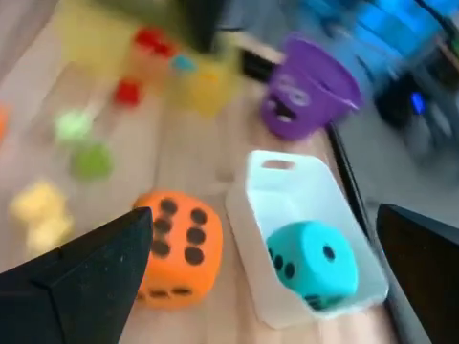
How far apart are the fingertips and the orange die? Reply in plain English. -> It's 15.5 centimetres.
